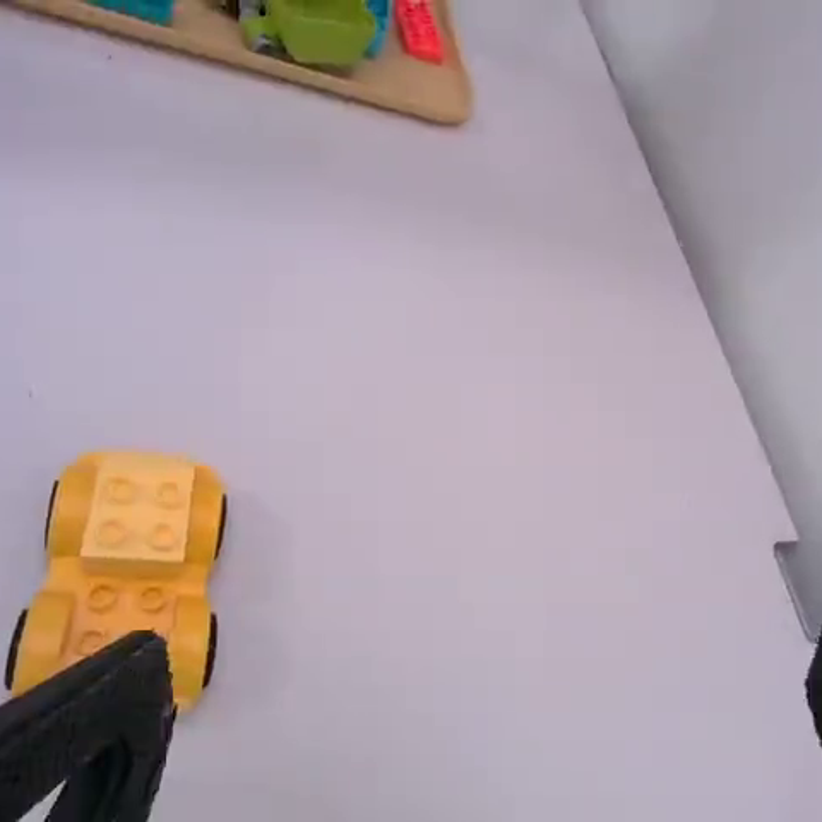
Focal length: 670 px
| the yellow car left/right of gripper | left |
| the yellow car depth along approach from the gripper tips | 121 mm |
